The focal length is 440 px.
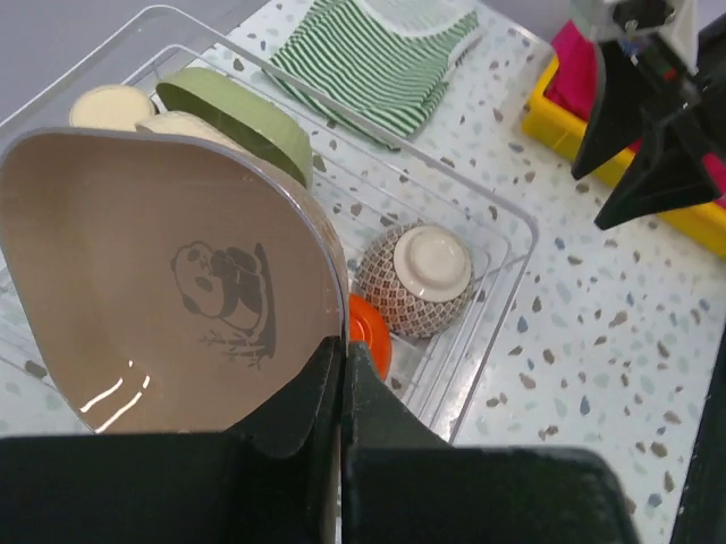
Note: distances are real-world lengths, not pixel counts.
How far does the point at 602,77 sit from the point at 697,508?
1.394ft

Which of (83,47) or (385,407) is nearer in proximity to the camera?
(385,407)

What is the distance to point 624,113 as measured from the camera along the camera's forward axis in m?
0.334

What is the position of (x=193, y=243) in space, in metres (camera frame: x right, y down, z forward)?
(-0.066, -0.012, 0.164)

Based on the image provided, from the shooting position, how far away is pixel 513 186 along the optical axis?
1.786 feet

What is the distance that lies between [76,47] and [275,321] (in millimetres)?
426

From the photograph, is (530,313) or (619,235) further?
(619,235)

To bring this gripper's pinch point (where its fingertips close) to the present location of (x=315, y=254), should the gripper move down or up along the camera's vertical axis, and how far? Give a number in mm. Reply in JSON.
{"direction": "up", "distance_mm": 32}

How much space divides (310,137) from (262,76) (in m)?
0.101

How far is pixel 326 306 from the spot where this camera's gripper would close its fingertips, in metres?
0.017

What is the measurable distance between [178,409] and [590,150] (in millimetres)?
354

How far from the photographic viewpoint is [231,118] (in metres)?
0.320

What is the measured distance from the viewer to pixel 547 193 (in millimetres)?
551

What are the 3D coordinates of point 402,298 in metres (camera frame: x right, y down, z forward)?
(0.028, 0.020, 0.393)

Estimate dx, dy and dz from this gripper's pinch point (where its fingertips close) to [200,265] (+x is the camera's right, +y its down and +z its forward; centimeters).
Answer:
(-5.7, -2.8, 2.0)

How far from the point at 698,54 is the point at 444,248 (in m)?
0.216

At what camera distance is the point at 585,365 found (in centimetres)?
47.4

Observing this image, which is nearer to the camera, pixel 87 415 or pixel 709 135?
pixel 87 415

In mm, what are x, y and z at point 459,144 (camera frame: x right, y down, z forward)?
(112, -164, 553)

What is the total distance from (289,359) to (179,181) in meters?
0.076

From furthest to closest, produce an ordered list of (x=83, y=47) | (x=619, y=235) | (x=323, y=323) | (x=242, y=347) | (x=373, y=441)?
(x=619, y=235)
(x=83, y=47)
(x=242, y=347)
(x=323, y=323)
(x=373, y=441)

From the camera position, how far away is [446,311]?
39.9 centimetres

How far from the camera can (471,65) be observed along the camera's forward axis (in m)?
0.609

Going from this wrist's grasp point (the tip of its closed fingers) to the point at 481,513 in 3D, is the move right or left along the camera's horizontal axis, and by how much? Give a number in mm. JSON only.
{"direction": "right", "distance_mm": 16}

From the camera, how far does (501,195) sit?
53.6 centimetres

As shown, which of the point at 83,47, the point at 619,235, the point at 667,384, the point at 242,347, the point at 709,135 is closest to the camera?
the point at 242,347

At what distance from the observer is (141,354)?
0.185 metres
